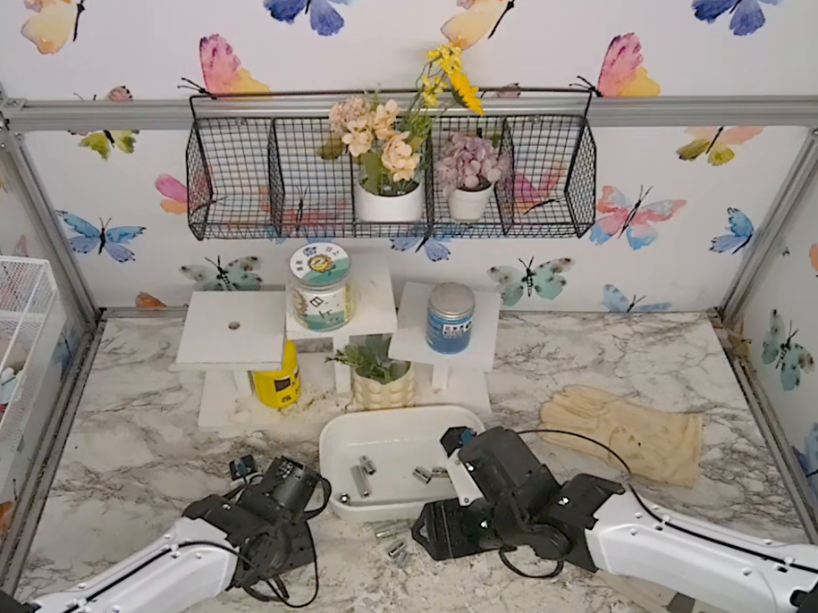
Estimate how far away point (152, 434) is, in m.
1.072
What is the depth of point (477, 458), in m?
0.682
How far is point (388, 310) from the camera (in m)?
0.924
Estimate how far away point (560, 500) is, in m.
0.634
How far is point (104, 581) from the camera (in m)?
0.509
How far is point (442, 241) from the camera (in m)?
1.170
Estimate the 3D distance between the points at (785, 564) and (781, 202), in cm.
80.5
